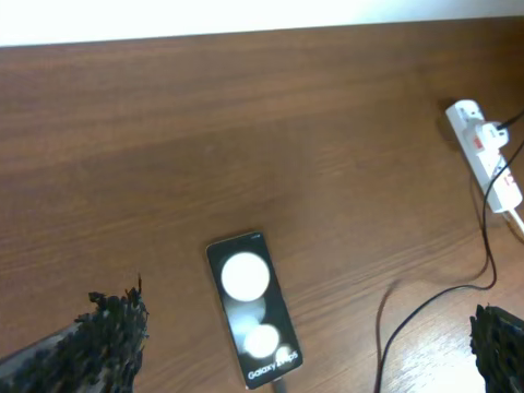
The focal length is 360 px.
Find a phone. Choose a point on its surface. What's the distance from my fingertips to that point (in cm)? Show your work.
Where the fingertips would meet: pixel (312, 322), depth ≈ 9.5 cm
Phone: pixel (265, 343), depth ≈ 40.0 cm
Ahead = object depth - fingertip depth = 40.0 - 9.5 = 30.5 cm
Right of the fingertips ≈ -5.6 cm
Down from the fingertips ≈ 13.2 cm
Straight-line distance = √(ahead² + right² + down²) = √(30.5² + (-5.6)² + 13.2²) = 33.7 cm
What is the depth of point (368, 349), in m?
0.45
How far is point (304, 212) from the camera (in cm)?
47.5
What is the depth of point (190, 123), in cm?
45.1
